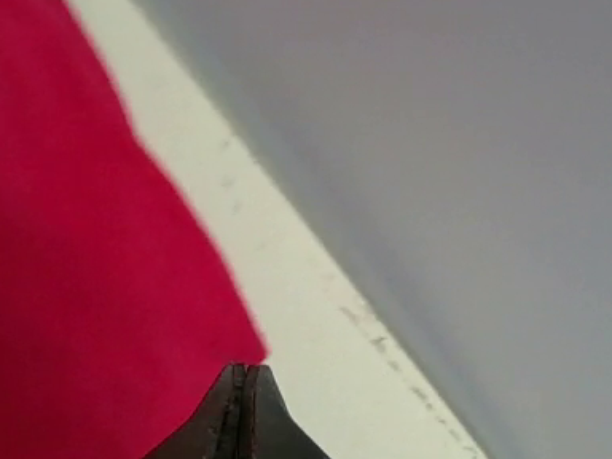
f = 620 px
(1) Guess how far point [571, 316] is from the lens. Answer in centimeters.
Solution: 39.1
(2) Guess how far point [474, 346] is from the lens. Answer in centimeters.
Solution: 44.8
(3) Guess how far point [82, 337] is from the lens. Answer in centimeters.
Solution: 20.4
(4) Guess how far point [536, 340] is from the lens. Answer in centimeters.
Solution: 42.3
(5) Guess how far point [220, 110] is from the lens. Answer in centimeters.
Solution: 28.5
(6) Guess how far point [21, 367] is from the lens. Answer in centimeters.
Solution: 18.4
